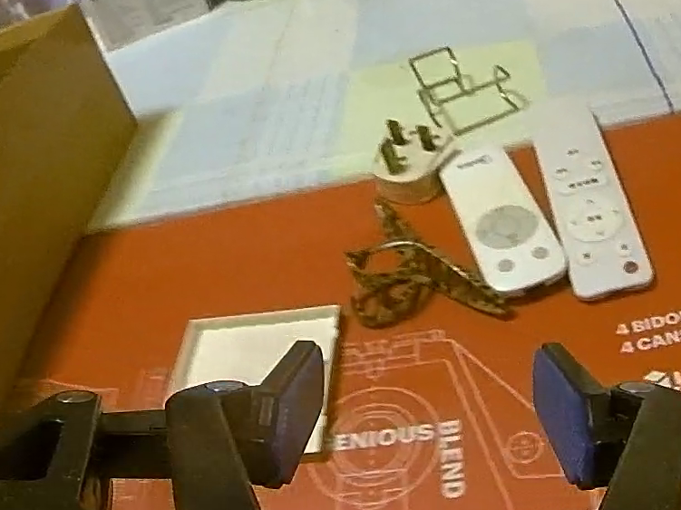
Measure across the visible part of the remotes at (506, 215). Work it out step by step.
True size ≈ 4.2 cm
Edges: (464, 234), (536, 203)
Apparent size = sqrt((536 - 464)^2 + (234 - 203)^2) = 78 px
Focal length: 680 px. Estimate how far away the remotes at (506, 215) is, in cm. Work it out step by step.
Depth = focal length * true size / apparent size = 680 * 4.2 / 78 = 36.6 cm
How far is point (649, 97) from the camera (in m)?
0.425
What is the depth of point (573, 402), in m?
0.103
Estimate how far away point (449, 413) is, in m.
0.293
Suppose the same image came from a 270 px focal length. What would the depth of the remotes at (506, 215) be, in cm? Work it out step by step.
Depth = focal length * true size / apparent size = 270 * 4.2 / 78 = 14.5 cm
